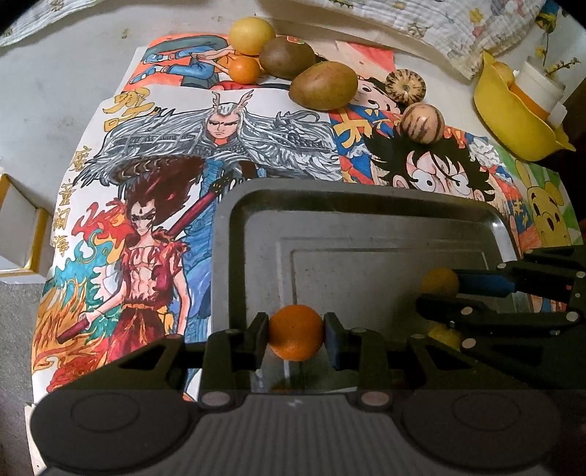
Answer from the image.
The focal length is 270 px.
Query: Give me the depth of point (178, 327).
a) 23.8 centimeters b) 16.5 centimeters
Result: b
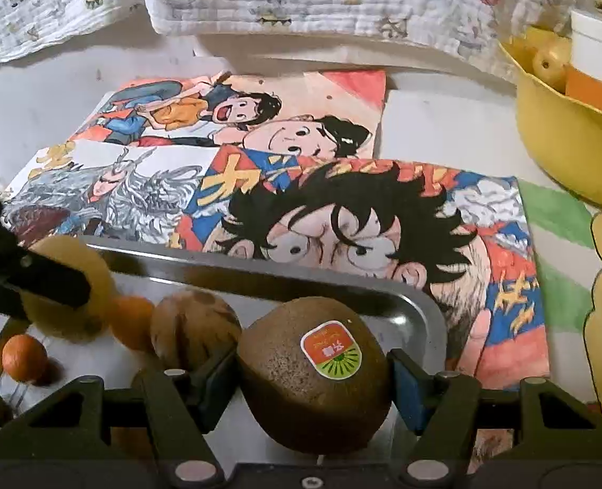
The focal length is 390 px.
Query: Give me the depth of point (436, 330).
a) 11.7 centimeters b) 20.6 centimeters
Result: b
